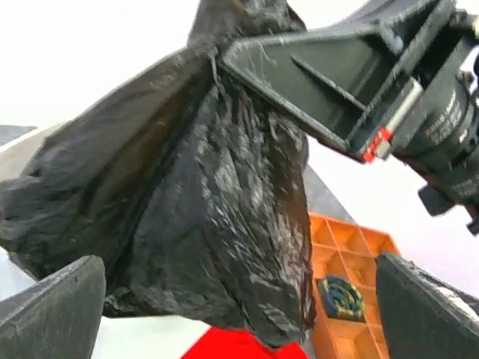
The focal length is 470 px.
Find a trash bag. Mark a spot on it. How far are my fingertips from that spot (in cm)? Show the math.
Where the fingertips would meet: pixel (238, 264), depth ≈ 14.9 cm
Trash bag: pixel (158, 188), depth ≈ 25.0 cm
Ahead = object depth - fingertip depth = 25.0 - 14.9 = 10.1 cm
Right of the fingertips ≈ -4.4 cm
Down from the fingertips ≈ -2.8 cm
Distance = √(ahead² + right² + down²) = √(10.1² + (-4.4)² + (-2.8)²) = 11.4 cm
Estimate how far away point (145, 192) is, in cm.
25.4
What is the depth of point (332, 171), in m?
1.169
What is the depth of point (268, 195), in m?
0.243
